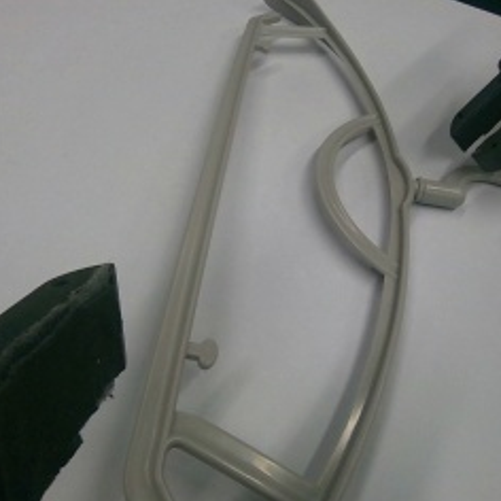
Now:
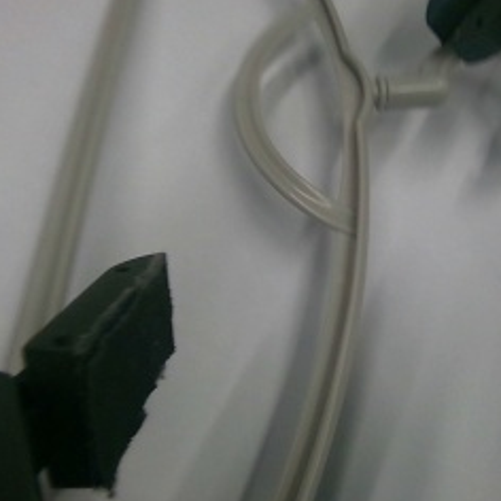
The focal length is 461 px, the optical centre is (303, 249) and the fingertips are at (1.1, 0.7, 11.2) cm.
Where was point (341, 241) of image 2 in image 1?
[390, 283]
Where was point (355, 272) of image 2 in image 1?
[398, 307]
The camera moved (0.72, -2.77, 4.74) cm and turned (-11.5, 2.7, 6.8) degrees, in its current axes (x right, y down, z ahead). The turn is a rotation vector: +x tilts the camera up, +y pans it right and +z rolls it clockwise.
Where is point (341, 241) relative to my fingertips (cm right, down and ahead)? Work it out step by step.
Match in image 1: (390, 283)
Lens distortion: small
Corrected for the turn = (390, 283) rotated by (11.5, -2.7, -6.8) degrees = (366, 181)
Parallax in y = 181 - 241 = -60 px
Pixels from centre = 181 - 249 = -68 px
Depth = (focal length * move down - pixels from centre * move ahead) / parallax = (461 * (-2.77) - (-68) * 4.74) / (-60) = (-1276.97 - (-322.32)) / (-60) = -954.65 / (-60) = 15.9 cm
Right of the camera = (x - centre x) * depth / focal length = (341 - 303) * 15.9 / 461 = 1.3 cm
Down from the camera = (y - centre y) * depth / focal length = (241 - 249) * 15.9 / 461 = -0.3 cm
Offset = (right, down, depth) - fingertips = (1.3, -0.3, 15.9) - (1.1, 0.7, 11.2) = (0.2, -1.0, 4.7) cm
Is that point where the fingertips would close? no
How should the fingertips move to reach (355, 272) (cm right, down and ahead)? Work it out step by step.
Match in image 1: (398, 307)
Lens distortion: small
Corrected for the turn = (398, 307) rotated by (11.5, -2.7, -6.8) degrees = (376, 204)
Parallax in y = 204 - 272 = -68 px
Pixels from centre = 204 - 249 = -45 px
Depth = (focal length * move down - pixels from centre * move ahead) / parallax = (461 * (-2.77) - (-45) * 4.74) / (-68) = (-1276.97 - (-213.3)) / (-68) = -1063.67 / (-68) = 15.6 cm
Right of the camera = (x - centre x) * depth / focal length = (355 - 303) * 15.6 / 461 = 1.8 cm
Down from the camera = (y - centre y) * depth / focal length = (272 - 249) * 15.6 / 461 = 0.8 cm
Offset = (right, down, depth) - fingertips = (1.8, 0.8, 15.6) - (1.1, 0.7, 11.2) = (0.7, 0.1, 4.4) cm
Is that point where the fingertips would close? no
